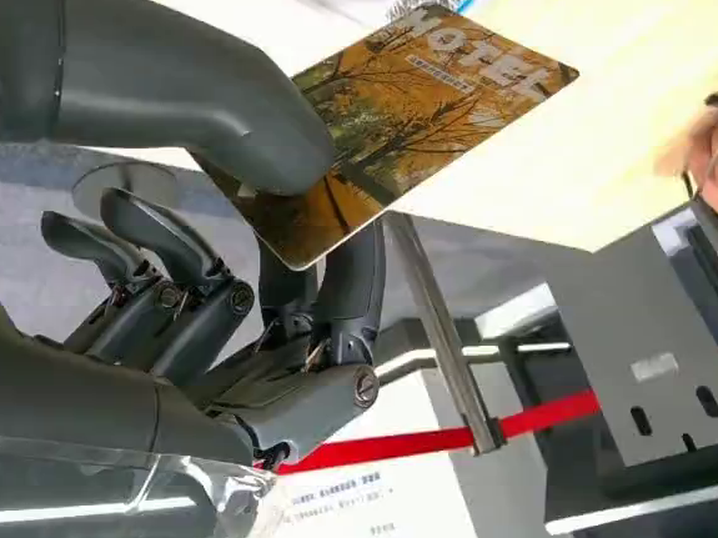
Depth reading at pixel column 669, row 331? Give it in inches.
37.1
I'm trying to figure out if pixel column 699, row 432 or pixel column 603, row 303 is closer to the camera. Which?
pixel column 699, row 432
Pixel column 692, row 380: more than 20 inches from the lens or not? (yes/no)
yes
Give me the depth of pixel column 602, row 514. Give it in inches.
34.8
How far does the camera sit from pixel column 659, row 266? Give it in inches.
38.7
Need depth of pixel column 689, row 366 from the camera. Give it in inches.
35.8
